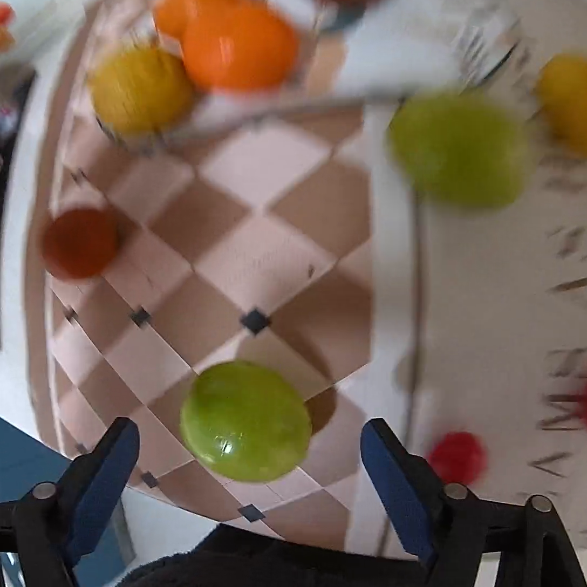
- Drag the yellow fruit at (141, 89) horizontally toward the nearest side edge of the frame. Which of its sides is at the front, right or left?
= left
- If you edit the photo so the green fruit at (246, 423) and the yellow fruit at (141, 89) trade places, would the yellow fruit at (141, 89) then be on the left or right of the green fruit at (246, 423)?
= right
